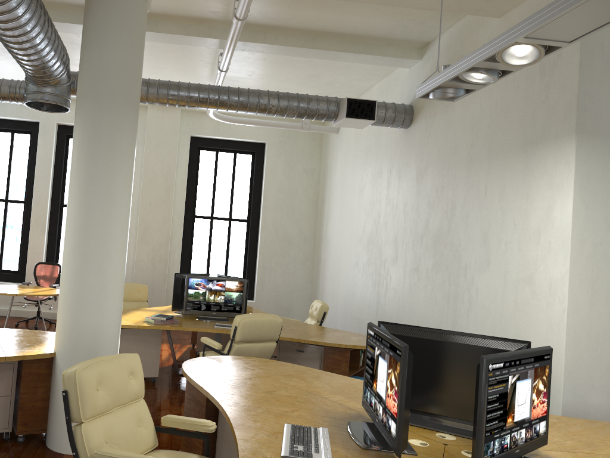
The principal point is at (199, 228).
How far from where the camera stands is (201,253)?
18.6 m

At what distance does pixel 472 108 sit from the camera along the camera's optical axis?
5557 mm

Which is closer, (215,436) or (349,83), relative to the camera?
(215,436)

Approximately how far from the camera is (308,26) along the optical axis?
6.42 meters

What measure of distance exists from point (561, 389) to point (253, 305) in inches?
276

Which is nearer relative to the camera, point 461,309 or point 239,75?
point 461,309

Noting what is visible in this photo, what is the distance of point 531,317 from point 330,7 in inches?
148

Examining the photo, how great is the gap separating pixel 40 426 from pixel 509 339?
3.39 metres

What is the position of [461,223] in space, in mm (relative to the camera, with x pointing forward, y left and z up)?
(5581, -2767, 60)

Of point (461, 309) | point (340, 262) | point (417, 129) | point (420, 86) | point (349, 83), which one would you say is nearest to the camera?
point (420, 86)

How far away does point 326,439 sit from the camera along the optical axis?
8.60 ft

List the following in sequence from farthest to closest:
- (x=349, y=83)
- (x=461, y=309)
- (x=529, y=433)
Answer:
(x=349, y=83) → (x=461, y=309) → (x=529, y=433)

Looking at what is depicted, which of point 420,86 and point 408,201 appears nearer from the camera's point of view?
point 420,86

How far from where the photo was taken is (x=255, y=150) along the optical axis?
11129 mm

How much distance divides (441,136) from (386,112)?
94cm

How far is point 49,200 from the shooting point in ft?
35.0

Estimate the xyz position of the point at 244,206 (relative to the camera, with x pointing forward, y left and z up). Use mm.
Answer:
(19116, -1631, 830)

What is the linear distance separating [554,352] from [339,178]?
588 cm

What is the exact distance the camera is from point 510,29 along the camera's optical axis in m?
2.85

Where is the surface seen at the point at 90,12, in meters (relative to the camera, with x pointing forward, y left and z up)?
(4.22, 0.87, 1.73)

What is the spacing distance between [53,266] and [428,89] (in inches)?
305

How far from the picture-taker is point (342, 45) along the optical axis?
675 cm

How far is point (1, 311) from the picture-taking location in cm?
1045
